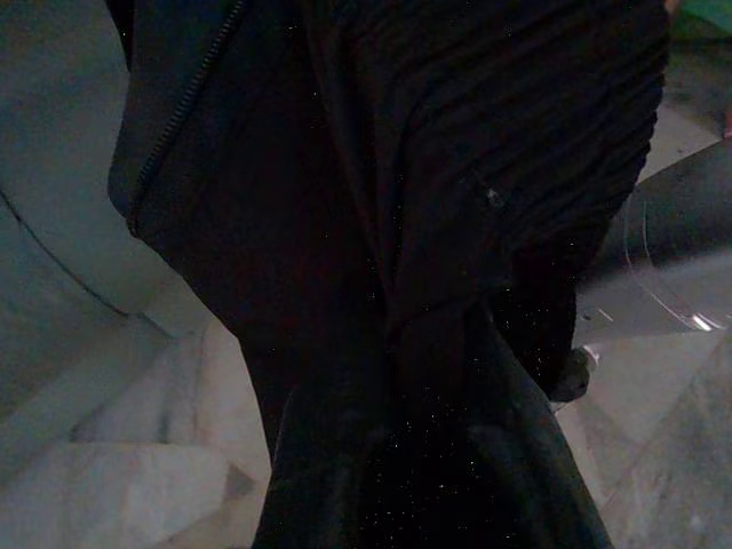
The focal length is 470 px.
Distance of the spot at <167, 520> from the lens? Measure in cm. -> 71.5cm.
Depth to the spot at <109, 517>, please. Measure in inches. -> 28.4in.
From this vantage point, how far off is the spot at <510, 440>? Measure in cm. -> 5.7cm.
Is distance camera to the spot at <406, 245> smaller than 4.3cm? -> No.
